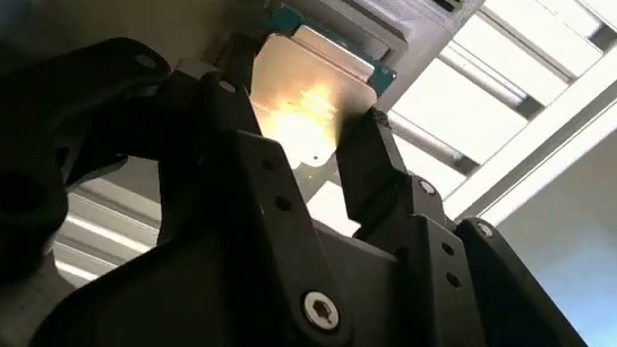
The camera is 174 millimeters above the tabletop.
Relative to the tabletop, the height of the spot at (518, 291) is 113 millimeters.
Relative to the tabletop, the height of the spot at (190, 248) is 123 millimeters.
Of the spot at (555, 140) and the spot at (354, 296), the spot at (354, 296) is higher.
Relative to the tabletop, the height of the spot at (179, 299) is 133 millimeters.
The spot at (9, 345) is 142 millimeters above the tabletop.
